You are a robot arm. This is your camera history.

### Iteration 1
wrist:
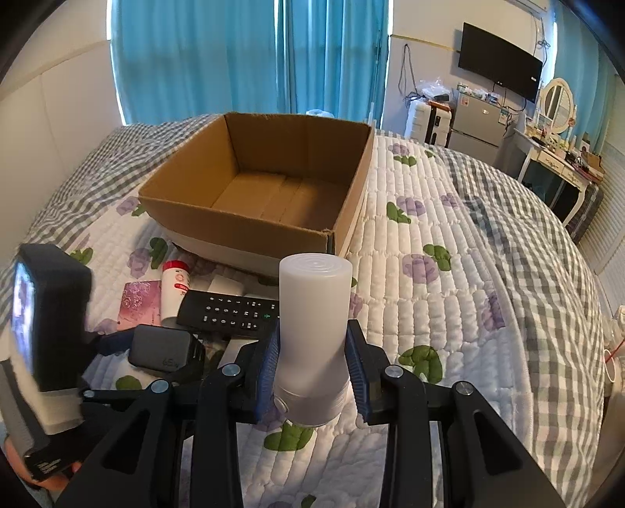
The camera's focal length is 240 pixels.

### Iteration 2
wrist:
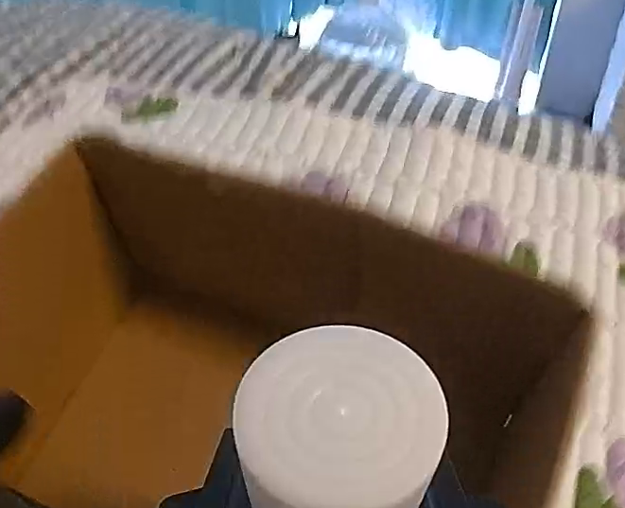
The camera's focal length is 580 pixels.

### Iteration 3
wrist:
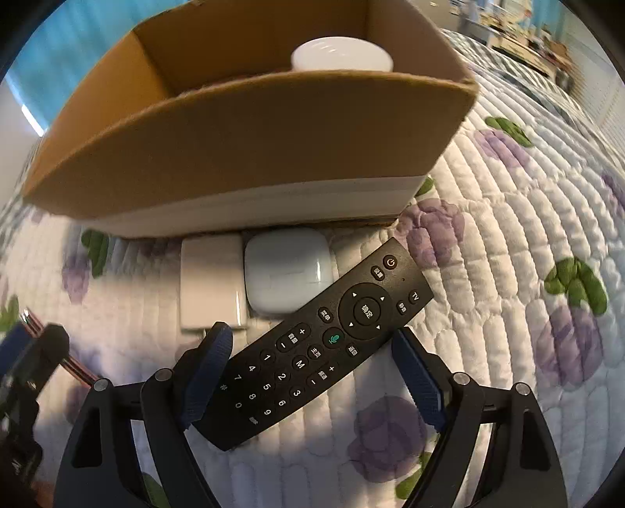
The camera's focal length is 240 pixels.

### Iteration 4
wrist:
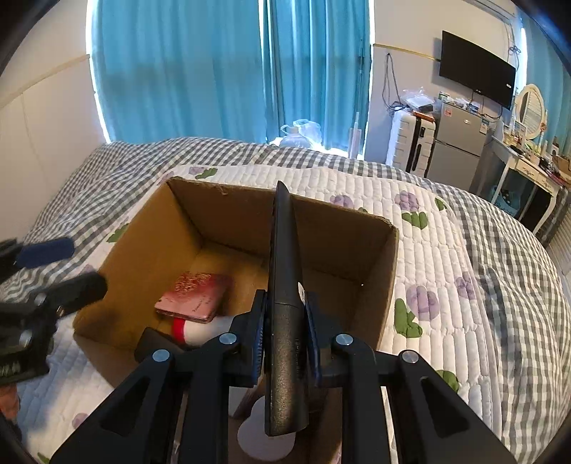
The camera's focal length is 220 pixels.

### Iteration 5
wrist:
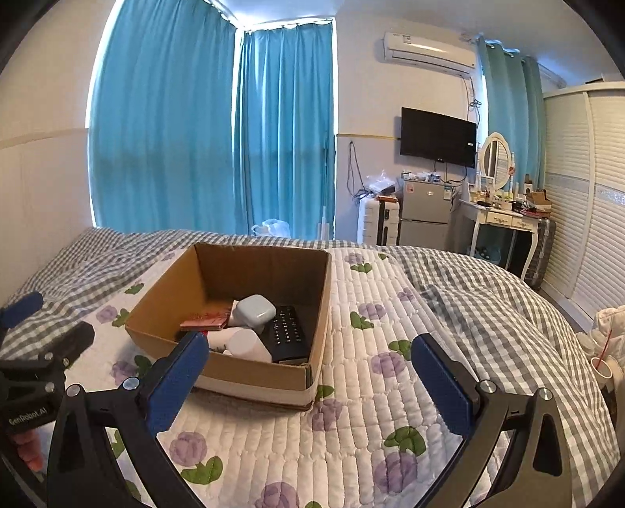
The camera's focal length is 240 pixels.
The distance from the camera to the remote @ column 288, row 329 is 29.5 cm.
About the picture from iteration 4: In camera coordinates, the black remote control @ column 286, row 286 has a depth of 10.3 cm.
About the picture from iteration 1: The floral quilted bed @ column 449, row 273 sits 21.9 cm from the camera.
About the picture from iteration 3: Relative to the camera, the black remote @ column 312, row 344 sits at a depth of 11.0 cm.
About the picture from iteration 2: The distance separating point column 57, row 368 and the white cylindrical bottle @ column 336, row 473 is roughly 21.8 cm.
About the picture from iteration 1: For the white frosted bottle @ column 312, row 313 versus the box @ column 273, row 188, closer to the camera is the white frosted bottle.
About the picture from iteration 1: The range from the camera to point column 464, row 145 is 131.2 cm.
